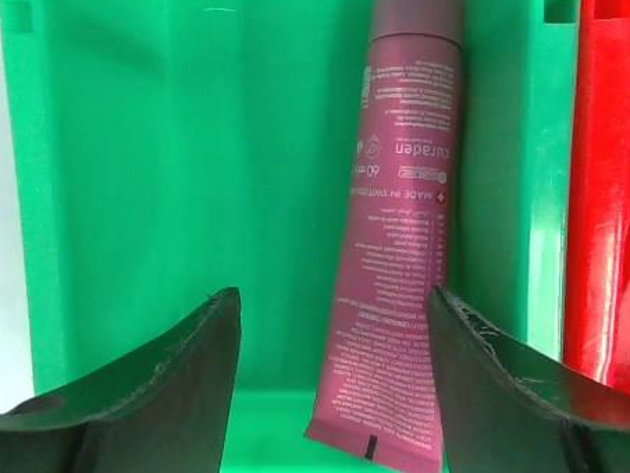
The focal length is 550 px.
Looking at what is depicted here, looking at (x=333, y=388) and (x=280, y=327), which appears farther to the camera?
(x=280, y=327)

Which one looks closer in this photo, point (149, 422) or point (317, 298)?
point (149, 422)

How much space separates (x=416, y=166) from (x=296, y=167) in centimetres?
5.4

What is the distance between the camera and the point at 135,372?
0.093 meters

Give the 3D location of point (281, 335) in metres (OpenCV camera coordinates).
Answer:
(-0.012, 0.037, 0.204)

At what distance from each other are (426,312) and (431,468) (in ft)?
0.155

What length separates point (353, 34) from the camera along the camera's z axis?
186mm

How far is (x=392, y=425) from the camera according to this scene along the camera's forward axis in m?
0.162

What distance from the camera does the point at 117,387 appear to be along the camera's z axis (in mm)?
86

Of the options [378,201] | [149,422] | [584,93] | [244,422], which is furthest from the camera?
[244,422]

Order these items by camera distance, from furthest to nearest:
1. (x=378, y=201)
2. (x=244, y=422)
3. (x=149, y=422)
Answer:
(x=244, y=422), (x=378, y=201), (x=149, y=422)

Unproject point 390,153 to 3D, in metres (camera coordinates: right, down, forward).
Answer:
(0.022, -0.024, 0.158)

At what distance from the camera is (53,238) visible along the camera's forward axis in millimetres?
131

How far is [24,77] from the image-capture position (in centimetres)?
12.6

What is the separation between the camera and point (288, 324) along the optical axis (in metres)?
0.203

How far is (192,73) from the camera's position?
19.2cm

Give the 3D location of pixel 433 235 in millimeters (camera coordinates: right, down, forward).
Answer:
(34, 0, 157)

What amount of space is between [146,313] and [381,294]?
0.076 meters

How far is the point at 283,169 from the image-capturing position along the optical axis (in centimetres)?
19.7

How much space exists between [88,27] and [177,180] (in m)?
0.064

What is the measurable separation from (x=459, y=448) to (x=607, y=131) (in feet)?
0.242

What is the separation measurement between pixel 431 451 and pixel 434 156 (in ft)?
0.284
